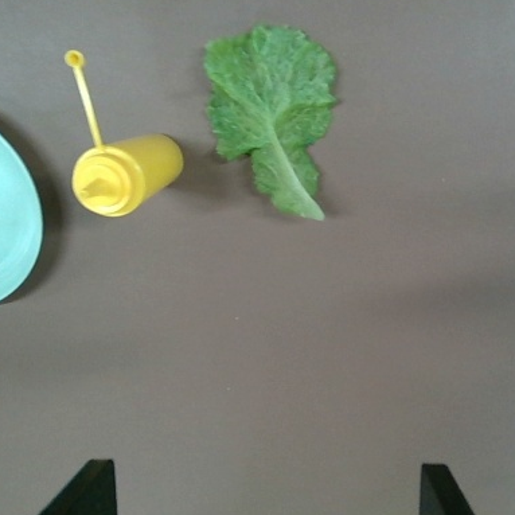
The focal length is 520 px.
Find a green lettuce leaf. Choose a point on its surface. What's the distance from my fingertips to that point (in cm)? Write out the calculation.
Where the fingertips would meet: pixel (273, 475), depth ≈ 16.4 cm
Green lettuce leaf: pixel (272, 75), depth ≈ 44.3 cm
Ahead = object depth − fingertip depth = 44.3 − 16.4 = 27.9 cm
Right of the fingertips ≈ -1.9 cm
Down from the fingertips ≈ -23.9 cm
Total distance = √(ahead² + right² + down²) = √(27.9² + (-1.9)² + (-23.9)²) = 36.8 cm
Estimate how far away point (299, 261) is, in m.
0.514
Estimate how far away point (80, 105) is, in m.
0.461
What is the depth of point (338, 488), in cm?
60.6
